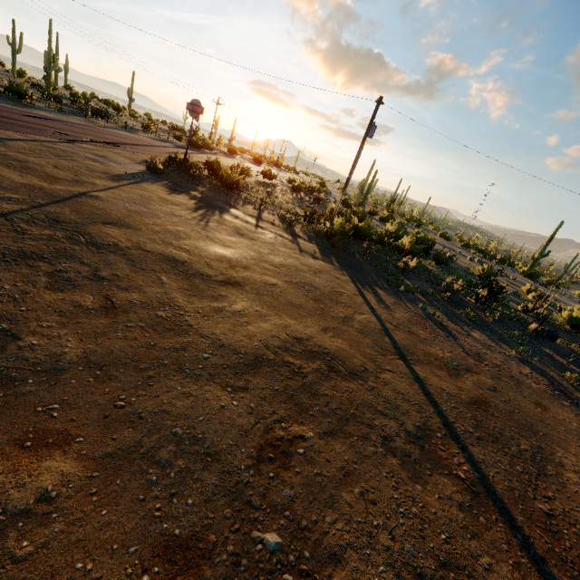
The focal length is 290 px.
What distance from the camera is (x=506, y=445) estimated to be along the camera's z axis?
6.16 meters

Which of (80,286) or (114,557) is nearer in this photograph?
(114,557)

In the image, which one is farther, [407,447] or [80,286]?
[80,286]

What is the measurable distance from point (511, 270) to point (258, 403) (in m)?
70.2

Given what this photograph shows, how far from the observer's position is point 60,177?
35.7 feet

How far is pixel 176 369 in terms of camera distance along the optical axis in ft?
15.8

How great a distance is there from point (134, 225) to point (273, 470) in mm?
8422

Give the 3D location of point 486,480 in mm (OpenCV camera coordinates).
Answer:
(3393, 3299, 5016)

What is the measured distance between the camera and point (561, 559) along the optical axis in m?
4.19

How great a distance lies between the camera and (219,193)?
18.8m

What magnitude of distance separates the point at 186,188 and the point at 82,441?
53.6 feet

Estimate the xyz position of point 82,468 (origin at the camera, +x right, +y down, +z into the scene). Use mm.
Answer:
(-2259, 1944, 3150)

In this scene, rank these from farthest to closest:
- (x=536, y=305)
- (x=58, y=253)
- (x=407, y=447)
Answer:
(x=536, y=305), (x=58, y=253), (x=407, y=447)

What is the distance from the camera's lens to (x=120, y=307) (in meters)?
5.67

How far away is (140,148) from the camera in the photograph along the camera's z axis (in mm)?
23953

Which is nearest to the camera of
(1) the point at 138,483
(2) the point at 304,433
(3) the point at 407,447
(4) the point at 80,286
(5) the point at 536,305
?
(1) the point at 138,483

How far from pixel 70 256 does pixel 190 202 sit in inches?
342

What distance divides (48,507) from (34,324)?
9.52 feet

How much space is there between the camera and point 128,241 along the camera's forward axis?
26.5 feet

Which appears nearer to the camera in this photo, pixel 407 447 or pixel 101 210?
pixel 407 447

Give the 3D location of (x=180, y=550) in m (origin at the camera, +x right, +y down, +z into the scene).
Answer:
(-1.07, 2.55, 2.84)

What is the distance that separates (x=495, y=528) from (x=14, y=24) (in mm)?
66545

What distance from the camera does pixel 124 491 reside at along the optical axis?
312cm
